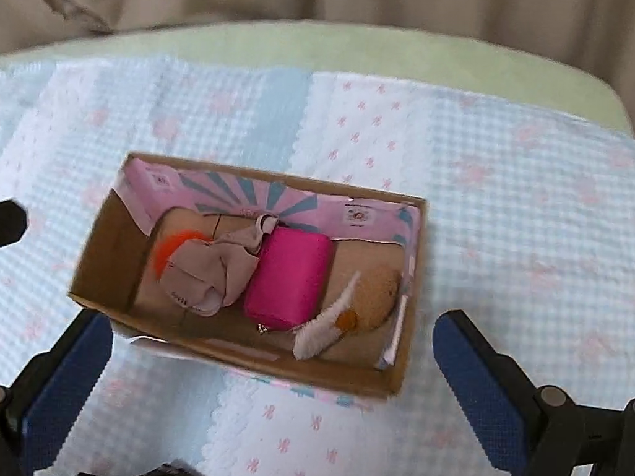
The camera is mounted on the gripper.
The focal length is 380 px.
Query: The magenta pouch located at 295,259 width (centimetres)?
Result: 6.8 centimetres wide.
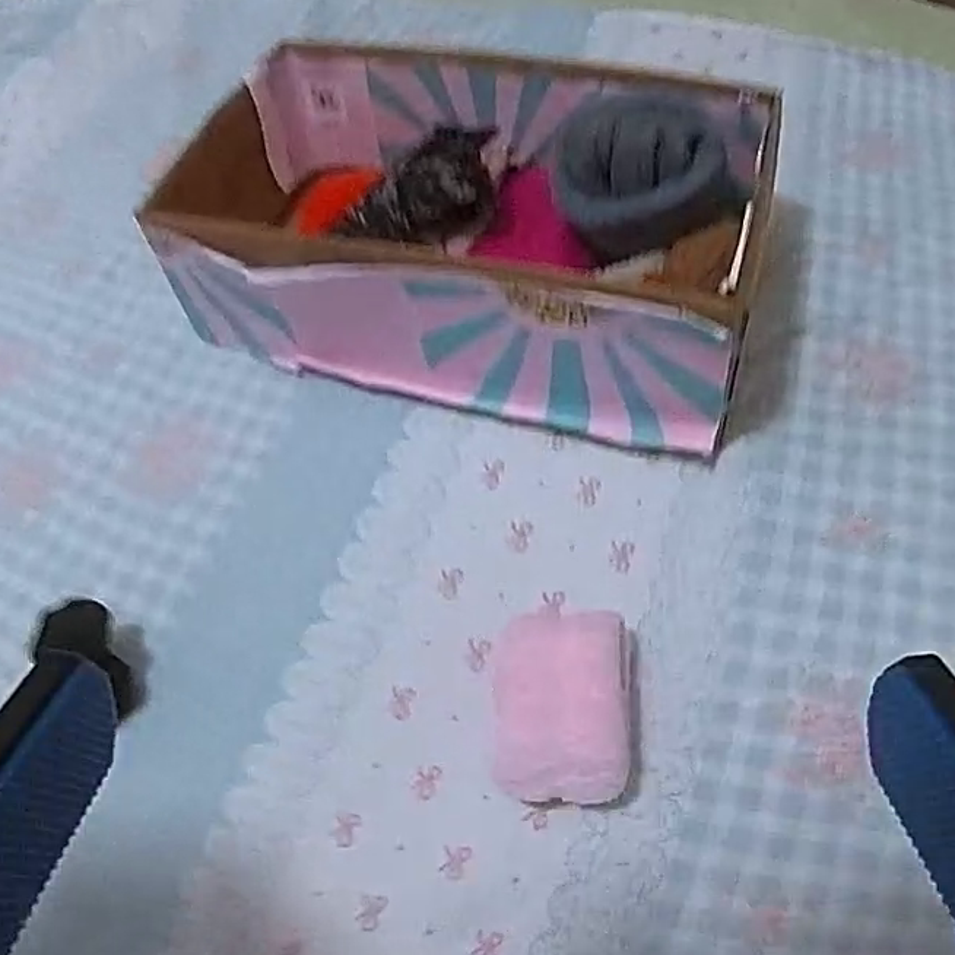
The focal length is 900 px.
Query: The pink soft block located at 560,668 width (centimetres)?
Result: 5.2 centimetres wide.
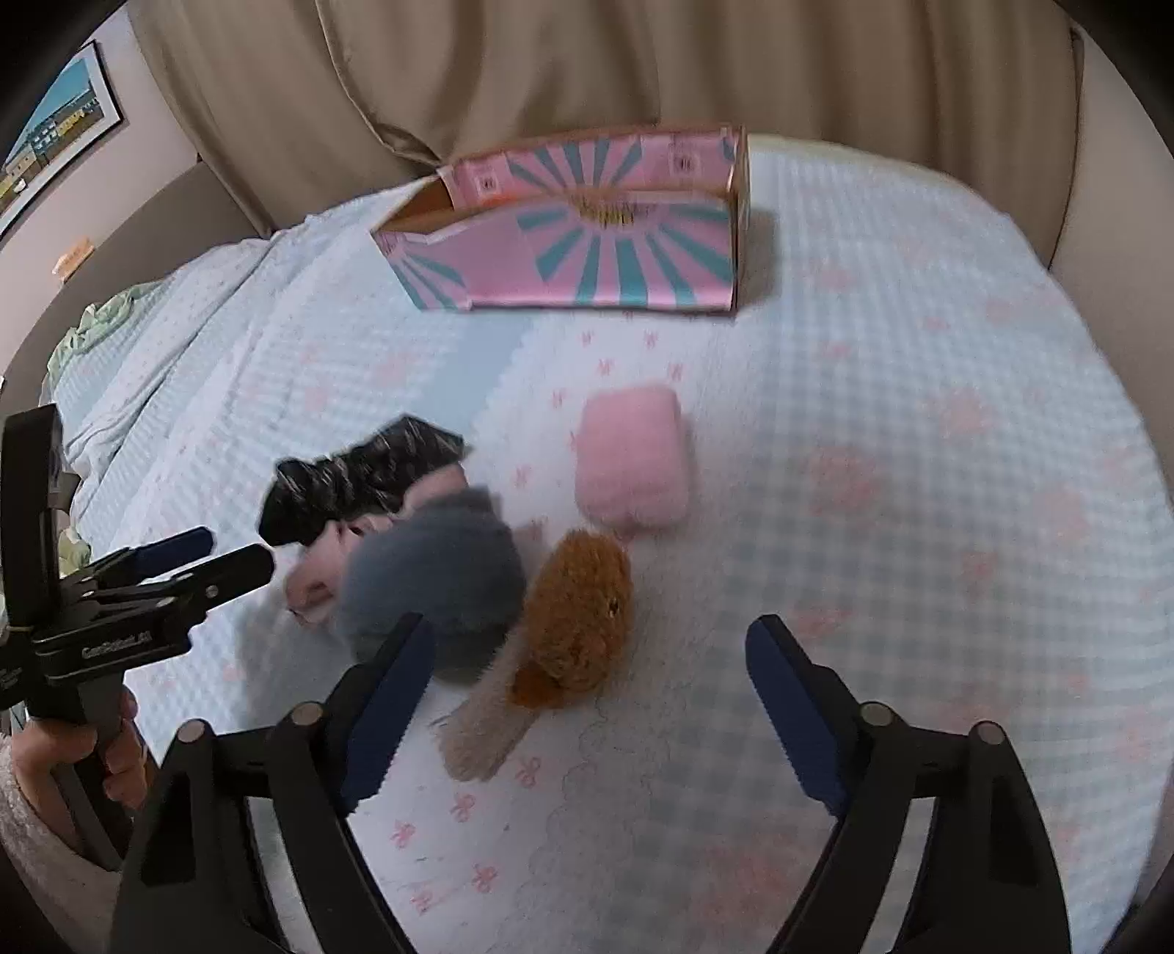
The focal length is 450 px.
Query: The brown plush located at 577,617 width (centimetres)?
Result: 4.2 centimetres wide.
